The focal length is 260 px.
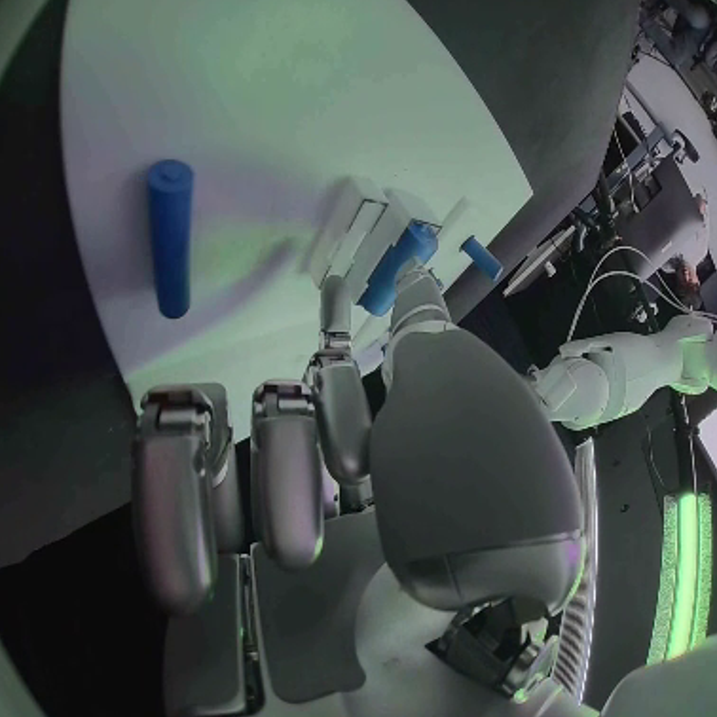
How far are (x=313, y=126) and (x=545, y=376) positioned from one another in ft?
1.17

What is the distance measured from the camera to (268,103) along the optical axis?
0.213ft

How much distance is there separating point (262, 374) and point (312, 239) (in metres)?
0.12

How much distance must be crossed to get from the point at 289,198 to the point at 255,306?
0.06 meters

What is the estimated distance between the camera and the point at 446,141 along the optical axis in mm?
119

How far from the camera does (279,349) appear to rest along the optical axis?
0.20m

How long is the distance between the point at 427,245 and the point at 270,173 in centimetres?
9.2

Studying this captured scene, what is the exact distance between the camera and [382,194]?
0.12 meters

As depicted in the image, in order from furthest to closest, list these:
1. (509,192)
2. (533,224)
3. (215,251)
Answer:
(533,224) > (509,192) > (215,251)

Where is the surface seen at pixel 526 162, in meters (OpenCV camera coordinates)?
(0.156, -0.152, 0.183)

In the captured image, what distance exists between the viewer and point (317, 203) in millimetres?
112

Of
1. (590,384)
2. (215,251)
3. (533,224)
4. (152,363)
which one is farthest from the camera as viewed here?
(533,224)

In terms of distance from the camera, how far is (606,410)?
0.859 feet

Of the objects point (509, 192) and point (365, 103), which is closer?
point (365, 103)

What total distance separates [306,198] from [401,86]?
5.6cm

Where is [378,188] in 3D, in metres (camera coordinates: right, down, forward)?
(0.009, -0.069, 0.118)

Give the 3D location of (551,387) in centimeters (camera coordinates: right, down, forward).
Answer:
(25.3, 3.1, 27.7)

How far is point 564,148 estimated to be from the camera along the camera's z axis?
0.649ft

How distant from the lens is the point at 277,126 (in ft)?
0.24

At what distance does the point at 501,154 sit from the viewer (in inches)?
6.03

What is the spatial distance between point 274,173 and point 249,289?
5.6 cm

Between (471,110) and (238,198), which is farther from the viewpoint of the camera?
(471,110)
